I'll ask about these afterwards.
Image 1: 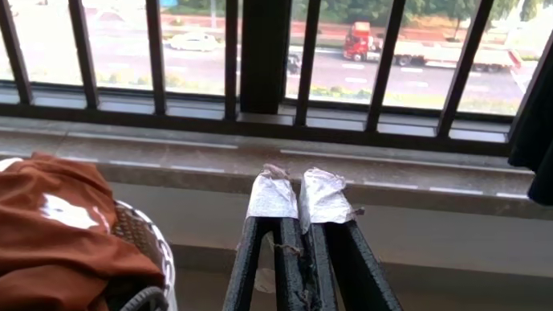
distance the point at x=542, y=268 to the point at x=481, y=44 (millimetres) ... 465
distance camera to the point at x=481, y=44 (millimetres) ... 892
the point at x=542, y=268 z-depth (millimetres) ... 1031
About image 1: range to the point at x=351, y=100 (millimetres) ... 984
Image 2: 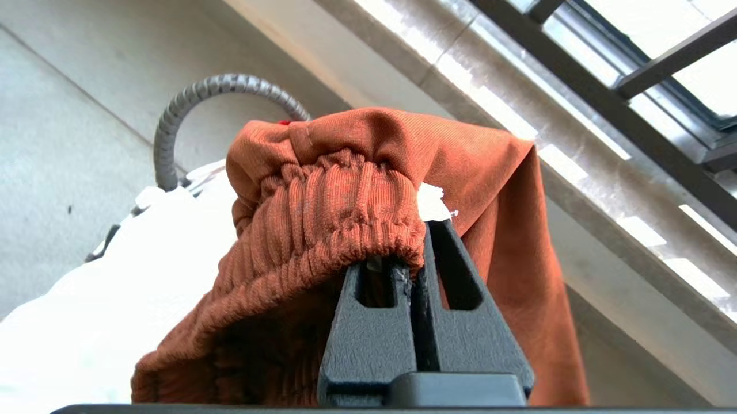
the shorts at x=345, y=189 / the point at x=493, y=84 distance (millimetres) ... 403
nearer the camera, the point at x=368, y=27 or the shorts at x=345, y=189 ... shorts at x=345, y=189
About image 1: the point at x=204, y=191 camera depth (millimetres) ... 957
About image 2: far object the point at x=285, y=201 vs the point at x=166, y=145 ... point at x=166, y=145
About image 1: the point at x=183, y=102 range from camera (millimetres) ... 993
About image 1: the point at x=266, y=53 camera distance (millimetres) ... 925
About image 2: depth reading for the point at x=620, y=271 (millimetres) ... 529
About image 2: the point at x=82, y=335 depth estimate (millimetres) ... 213
